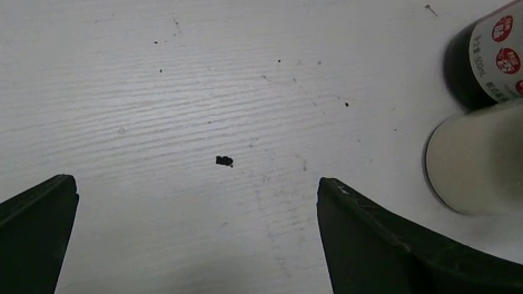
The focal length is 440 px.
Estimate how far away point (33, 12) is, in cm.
25.7
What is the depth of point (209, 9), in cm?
27.2
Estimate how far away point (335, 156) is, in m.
0.267
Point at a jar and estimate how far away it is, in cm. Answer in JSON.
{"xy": [491, 158], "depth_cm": 21.9}
